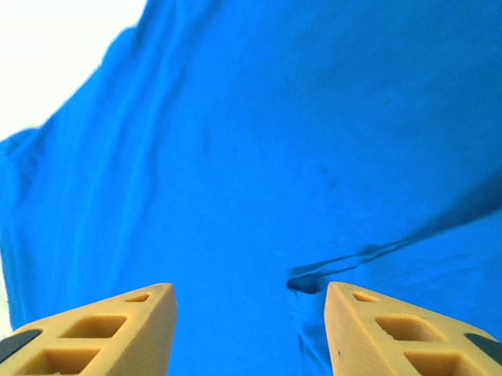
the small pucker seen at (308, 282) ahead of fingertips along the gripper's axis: 77 mm.
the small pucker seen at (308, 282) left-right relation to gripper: Right.
